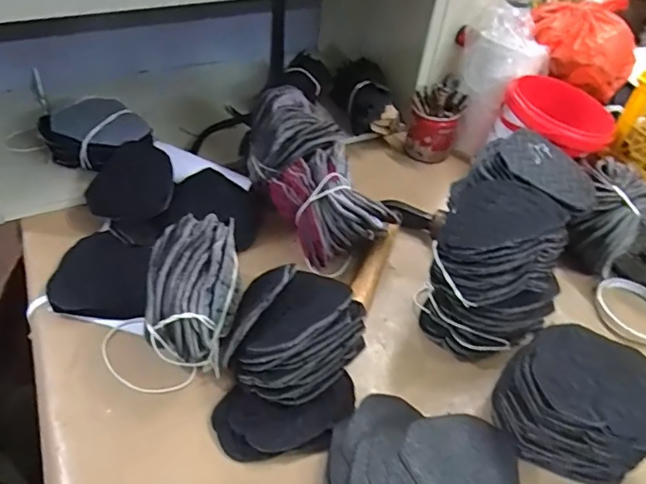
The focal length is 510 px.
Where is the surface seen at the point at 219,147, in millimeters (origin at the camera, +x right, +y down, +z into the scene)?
(-147, -135, 717)

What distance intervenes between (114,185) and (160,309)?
21.1cm

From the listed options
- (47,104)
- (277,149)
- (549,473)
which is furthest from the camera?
(47,104)

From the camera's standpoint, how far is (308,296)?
446 millimetres

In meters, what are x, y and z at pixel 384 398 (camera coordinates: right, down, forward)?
(0.052, 0.133, 0.433)

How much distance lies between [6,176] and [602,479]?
687mm

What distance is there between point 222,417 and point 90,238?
24.2 cm

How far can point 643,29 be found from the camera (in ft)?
2.625

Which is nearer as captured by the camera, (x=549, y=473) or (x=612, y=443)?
(x=612, y=443)

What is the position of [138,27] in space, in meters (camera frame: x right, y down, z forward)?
(-0.269, -0.313, 0.737)

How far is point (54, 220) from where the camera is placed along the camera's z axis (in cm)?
55.7

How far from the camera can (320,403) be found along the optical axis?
434 millimetres

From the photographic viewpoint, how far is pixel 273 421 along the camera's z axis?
1.363 ft

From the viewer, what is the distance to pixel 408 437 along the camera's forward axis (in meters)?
0.390

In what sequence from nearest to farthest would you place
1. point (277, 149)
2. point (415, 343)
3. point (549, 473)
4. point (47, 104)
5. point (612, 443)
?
point (612, 443), point (549, 473), point (415, 343), point (277, 149), point (47, 104)

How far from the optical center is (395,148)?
2.437 ft

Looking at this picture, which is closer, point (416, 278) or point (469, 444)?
point (469, 444)

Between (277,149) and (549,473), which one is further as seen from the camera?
(277,149)

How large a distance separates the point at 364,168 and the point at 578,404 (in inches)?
14.69

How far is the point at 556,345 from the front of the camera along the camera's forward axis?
1.346 feet

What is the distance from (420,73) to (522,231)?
13.88 inches

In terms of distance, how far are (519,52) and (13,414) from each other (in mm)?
908

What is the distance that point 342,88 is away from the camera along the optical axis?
0.774 metres
